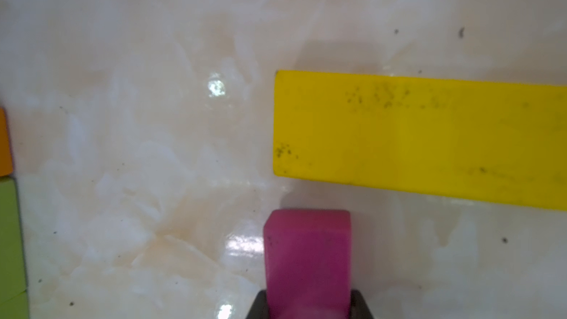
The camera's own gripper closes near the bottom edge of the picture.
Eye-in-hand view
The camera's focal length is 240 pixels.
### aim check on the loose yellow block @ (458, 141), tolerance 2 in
no

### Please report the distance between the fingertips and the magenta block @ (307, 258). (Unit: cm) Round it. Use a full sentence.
The distance separating the magenta block @ (307, 258) from the fingertips is 3 cm.

